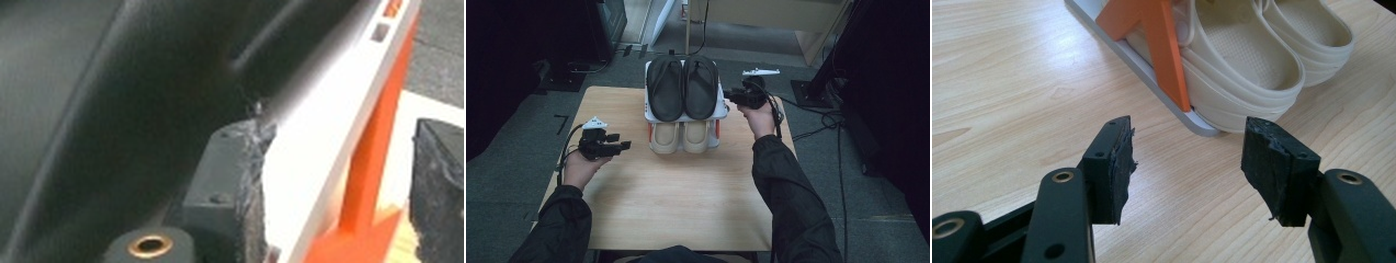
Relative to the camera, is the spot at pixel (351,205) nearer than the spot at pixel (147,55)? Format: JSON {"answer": false}
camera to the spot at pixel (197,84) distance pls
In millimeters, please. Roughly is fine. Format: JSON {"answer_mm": 138}
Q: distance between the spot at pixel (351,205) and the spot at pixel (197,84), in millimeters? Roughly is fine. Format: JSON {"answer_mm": 75}
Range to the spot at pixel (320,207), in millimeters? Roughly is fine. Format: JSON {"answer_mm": 133}
